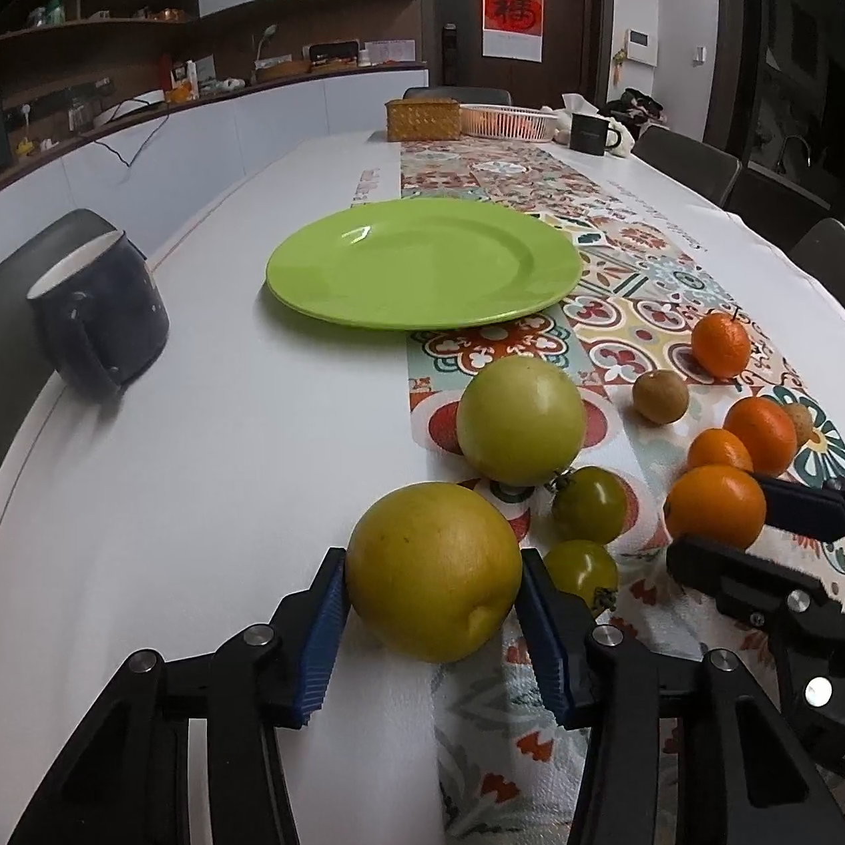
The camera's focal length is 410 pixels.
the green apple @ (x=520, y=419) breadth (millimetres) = 48
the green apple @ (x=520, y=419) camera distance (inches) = 5.3
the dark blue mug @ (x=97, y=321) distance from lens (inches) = 6.6
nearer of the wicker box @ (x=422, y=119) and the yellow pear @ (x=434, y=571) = yellow pear
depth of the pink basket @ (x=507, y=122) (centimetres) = 68.6
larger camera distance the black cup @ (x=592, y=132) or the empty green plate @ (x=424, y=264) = black cup
